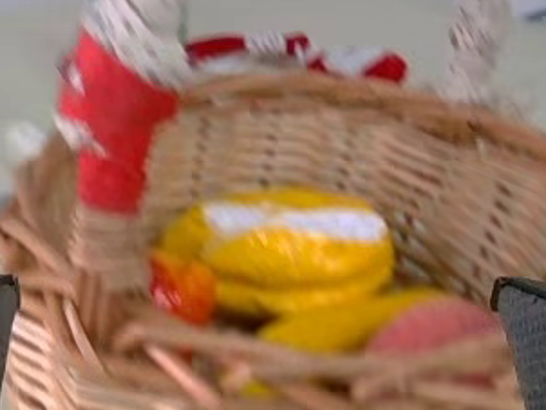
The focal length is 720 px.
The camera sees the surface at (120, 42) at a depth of 13.2 cm.
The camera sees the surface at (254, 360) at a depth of 15.1 cm.
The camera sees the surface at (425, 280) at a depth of 31.0 cm.
